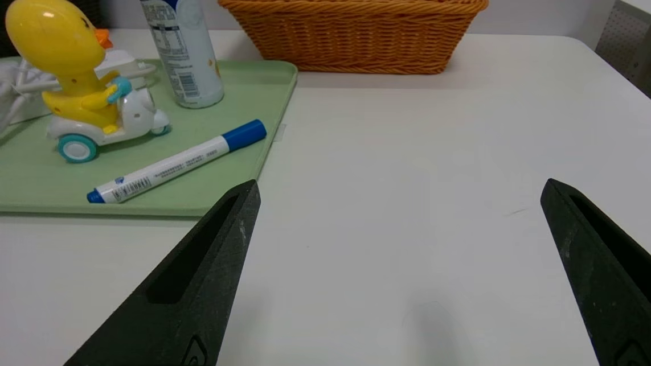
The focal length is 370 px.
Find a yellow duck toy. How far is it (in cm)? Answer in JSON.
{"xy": [57, 40], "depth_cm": 25.7}
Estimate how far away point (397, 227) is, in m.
0.259
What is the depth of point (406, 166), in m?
0.313
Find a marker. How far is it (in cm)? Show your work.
Pixel: (166, 169)
Edge pixels: (91, 202), (263, 126)
Size in the image = sqrt((263 - 91)^2 + (202 - 126)^2) = 188 px
Real size: about 14.2 cm
Distance = focal length * real size / size in the image = 370 * 14.2 / 188 = 27.9 cm
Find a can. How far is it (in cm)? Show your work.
Pixel: (175, 19)
Edge pixels: (160, 57), (211, 43)
Size in the image = sqrt((211 - 160)^2 + (57 - 43)^2) = 53 px
Real size: about 4.9 cm
Distance = focal length * real size / size in the image = 370 * 4.9 / 53 = 34.2 cm
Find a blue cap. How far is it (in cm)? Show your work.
Pixel: (249, 132)
Edge pixels: (227, 143), (264, 127)
Size in the image = sqrt((264 - 227)^2 + (143 - 127)^2) = 40 px
Real size: about 3.5 cm
Distance = focal length * real size / size in the image = 370 * 3.5 / 40 = 32.4 cm
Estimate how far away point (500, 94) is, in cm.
41.2
